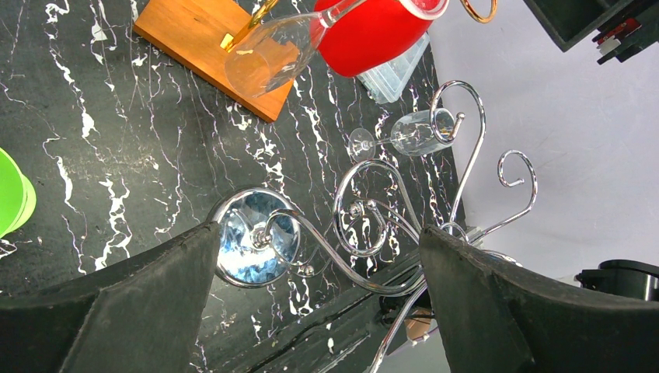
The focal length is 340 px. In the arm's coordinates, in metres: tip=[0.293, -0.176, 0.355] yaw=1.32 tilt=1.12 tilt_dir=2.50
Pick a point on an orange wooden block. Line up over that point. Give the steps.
Orange wooden block: at (184, 26)
Where the gripper would land: (152, 225)
Gap right in the picture ≈ 0.019 m
Gap up in the picture ≈ 0.256 m
Picture right, in the arm's axes = (cos(yaw), sin(yaw)) = (cos(1.32), sin(1.32)) = (0.248, 0.969)
Picture up, in the arm's axes = (-sin(yaw), cos(yaw)) = (-0.969, 0.248)
Move = gap right × picture right + gap up × picture up = 0.019 × (0.248, 0.969) + 0.256 × (-0.969, 0.248) = (-0.243, 0.082) m
New position = tip + move = (0.293, -0.176) + (-0.243, 0.082) = (0.050, -0.094) m
Length of the move = √((-0.243)² + 0.082²) = 0.256 m
Lined up before the move (within 0.02 m)? 0.256 ≥ 0.02, so no
